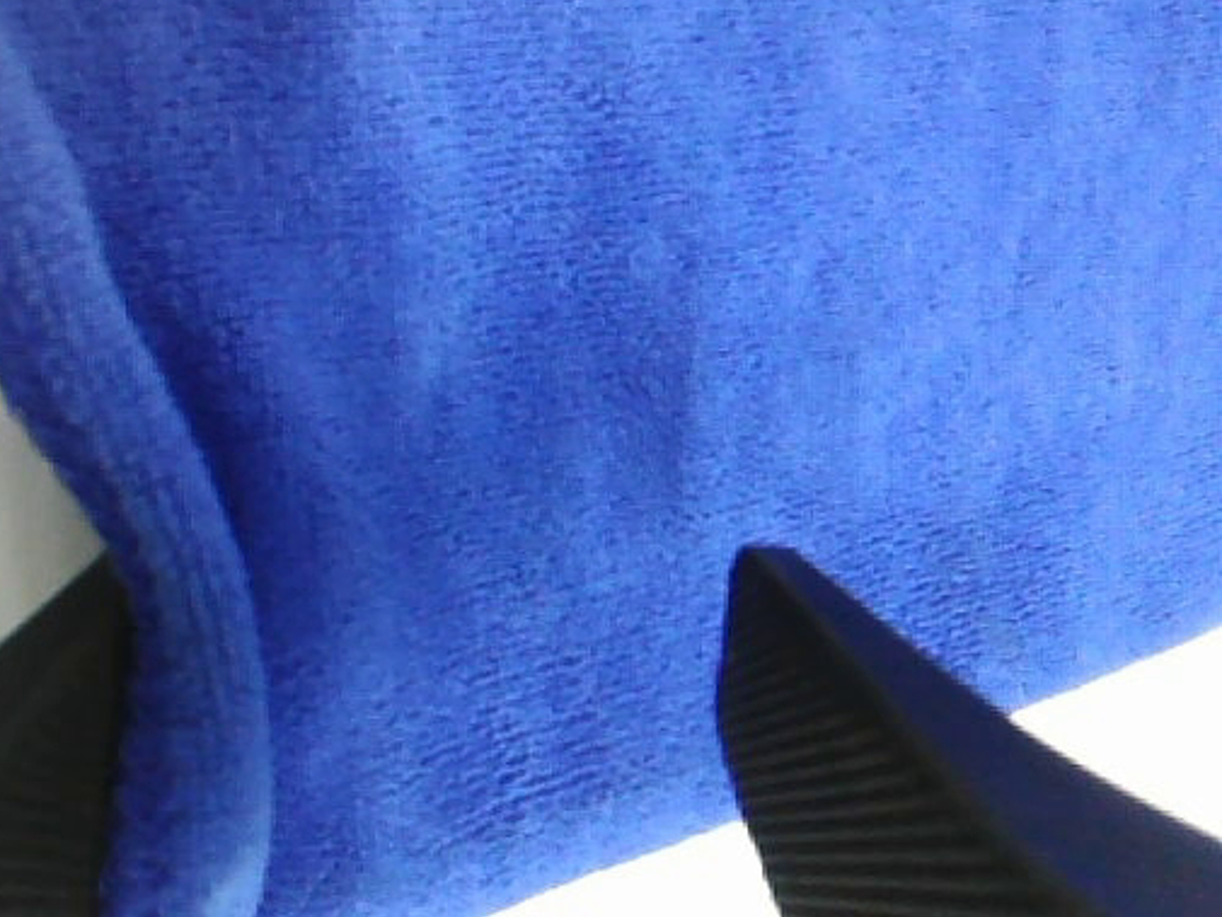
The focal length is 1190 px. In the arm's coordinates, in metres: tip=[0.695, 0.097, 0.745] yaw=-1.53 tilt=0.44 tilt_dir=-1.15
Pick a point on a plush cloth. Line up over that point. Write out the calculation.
Plush cloth: at (594, 231)
Going straight down, the gripper lands at: (393, 585)
Error right in the image ≈ 0.026 m
Error up in the image ≈ 0.039 m
Image right, in the arm's axes = (cos(yaw), sin(yaw)) = (cos(-1.53), sin(-1.53)) = (0.041, -0.999)
Image up, in the arm's axes = (-sin(yaw), cos(yaw)) = (0.999, 0.041)
Move = error right × image right + error up × image up = 0.026 × (0.041, -0.999) + 0.039 × (0.999, 0.041) = (0.040, -0.024) m
Target = tip + move = (0.695, 0.097) + (0.040, -0.024) = (0.735, 0.073) m
Length of the move = √(0.040² + (-0.024)²) = 0.047 m
Already lined up (within 0.02 m)? 0.047 ≥ 0.02, so no
